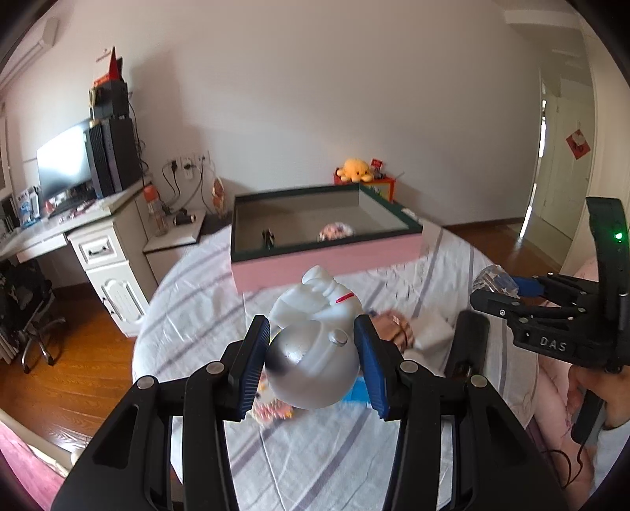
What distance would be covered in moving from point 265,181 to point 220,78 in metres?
0.675

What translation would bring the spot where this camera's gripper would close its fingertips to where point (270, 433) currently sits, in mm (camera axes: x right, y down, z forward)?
(-31, 106, 26)

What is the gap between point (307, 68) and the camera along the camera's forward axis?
1051 millimetres

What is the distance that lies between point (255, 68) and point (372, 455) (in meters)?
1.495

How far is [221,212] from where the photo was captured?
1.271 metres

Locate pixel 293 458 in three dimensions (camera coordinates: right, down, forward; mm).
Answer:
(-12, 152, 138)

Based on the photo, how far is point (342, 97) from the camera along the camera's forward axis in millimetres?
1187

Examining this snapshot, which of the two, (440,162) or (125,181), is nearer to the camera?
(125,181)

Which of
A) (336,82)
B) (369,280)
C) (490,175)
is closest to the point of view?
(369,280)

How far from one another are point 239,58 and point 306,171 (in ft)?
2.636

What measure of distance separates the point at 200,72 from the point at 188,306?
1.309 meters

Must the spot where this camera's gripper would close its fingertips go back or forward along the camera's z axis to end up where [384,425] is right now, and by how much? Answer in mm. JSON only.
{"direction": "forward", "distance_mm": 28}

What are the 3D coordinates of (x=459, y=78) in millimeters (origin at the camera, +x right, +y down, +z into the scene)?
(1161, -1401, 1207)

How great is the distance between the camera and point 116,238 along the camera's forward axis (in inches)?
29.78

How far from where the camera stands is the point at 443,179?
1.642 metres

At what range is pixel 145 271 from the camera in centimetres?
98.6

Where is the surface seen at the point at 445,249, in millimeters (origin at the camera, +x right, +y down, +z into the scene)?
(240, -17, 380)

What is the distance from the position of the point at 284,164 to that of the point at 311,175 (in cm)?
18.3

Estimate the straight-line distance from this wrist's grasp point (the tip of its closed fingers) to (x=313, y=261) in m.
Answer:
0.184

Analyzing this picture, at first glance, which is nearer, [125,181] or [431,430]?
[431,430]

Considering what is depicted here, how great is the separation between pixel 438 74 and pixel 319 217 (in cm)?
169.1

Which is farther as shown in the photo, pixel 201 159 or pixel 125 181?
pixel 201 159

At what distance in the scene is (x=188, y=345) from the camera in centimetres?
23.0

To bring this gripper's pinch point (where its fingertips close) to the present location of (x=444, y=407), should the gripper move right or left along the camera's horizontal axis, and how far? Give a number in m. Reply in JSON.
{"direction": "right", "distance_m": 0.045}

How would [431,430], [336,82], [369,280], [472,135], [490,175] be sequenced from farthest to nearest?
[490,175], [472,135], [336,82], [369,280], [431,430]

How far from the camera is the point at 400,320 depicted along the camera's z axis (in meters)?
0.210

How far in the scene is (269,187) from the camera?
137.3 centimetres
